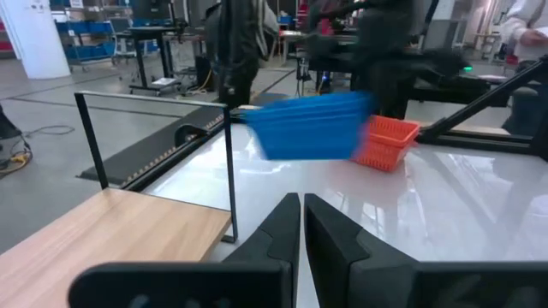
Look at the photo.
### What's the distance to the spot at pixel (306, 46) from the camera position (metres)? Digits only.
0.356

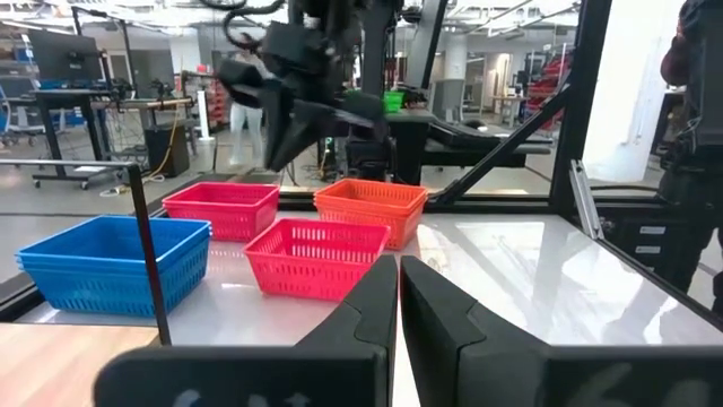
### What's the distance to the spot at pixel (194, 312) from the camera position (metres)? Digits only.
0.393

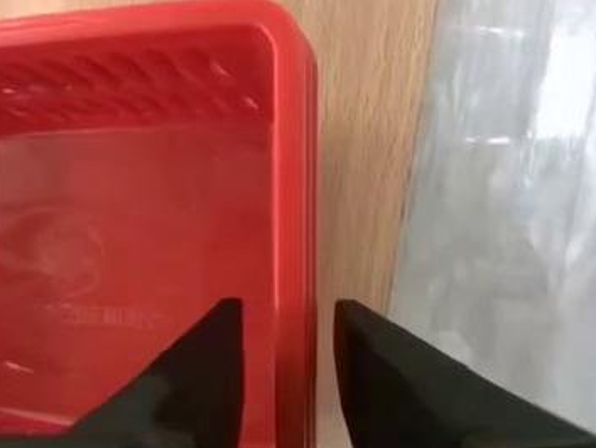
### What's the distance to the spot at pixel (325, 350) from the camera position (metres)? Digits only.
0.172

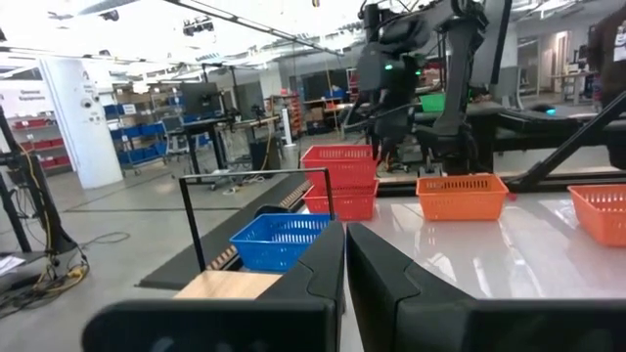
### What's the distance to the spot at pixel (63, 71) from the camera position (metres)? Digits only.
3.394

